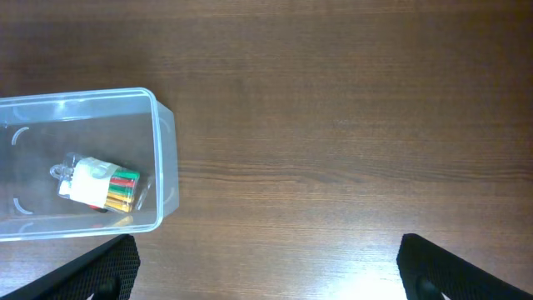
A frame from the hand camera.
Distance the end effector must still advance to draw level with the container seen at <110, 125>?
~35.3 cm
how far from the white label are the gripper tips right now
~39.8 cm
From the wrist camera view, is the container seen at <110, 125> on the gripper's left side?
Yes
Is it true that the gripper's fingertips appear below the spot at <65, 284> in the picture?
No
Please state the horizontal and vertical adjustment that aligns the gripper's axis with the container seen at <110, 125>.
Left by 26.1 cm; down by 8.0 cm
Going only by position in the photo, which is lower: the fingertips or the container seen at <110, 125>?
The fingertips
